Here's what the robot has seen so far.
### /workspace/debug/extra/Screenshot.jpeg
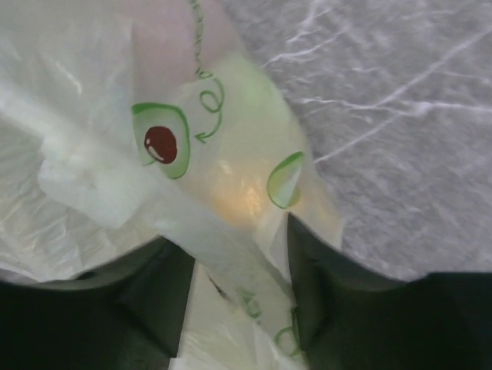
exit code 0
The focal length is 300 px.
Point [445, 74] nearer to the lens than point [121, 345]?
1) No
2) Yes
1
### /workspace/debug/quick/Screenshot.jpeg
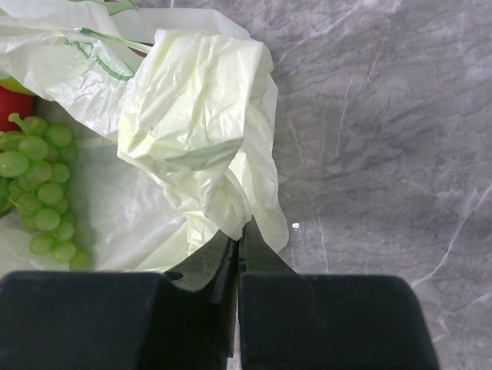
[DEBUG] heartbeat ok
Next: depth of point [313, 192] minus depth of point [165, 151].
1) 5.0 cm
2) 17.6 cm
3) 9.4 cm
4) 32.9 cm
3
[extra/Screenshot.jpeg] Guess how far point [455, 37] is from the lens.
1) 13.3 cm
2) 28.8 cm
2
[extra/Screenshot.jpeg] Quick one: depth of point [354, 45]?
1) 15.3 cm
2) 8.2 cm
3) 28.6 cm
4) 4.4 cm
3
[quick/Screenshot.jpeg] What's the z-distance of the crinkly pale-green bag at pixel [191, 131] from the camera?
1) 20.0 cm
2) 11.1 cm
2
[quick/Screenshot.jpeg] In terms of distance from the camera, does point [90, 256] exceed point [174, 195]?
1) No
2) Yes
2
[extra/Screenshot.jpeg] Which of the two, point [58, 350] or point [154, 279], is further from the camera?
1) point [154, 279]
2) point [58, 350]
1
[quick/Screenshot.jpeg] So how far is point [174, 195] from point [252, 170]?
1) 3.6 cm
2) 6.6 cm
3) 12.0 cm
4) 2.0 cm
1
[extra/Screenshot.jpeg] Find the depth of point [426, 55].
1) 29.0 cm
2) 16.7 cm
1
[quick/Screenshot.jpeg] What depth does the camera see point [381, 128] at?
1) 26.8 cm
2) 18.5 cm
2
